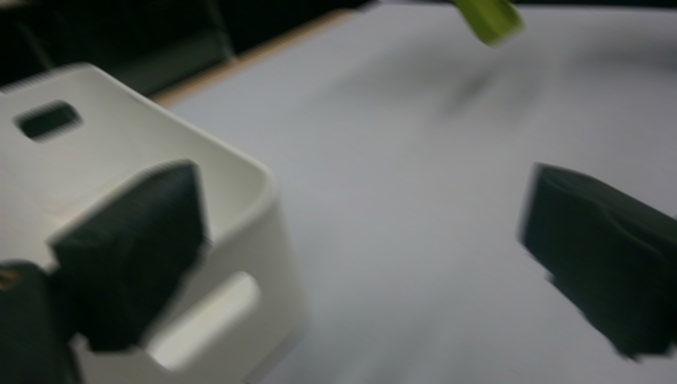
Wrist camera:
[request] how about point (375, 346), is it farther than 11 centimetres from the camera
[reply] Yes.
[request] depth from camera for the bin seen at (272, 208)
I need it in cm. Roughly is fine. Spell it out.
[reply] Thirteen centimetres.
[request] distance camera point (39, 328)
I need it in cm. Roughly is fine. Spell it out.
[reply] Five centimetres.
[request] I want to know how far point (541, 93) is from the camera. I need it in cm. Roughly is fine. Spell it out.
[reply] Thirty-three centimetres.
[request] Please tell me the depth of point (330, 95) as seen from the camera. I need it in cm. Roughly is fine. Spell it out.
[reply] Thirty-nine centimetres.
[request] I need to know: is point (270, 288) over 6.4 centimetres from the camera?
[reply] Yes.
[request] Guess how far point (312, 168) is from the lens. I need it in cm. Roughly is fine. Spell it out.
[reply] Twenty-nine centimetres.
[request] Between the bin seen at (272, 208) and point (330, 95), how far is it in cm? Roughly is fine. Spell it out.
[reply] Twenty-nine centimetres.
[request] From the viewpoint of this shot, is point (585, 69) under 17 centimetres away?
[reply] No.
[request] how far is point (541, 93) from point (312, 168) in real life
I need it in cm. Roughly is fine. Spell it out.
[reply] Twenty-four centimetres.
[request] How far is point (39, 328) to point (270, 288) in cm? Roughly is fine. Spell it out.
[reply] Ten centimetres.
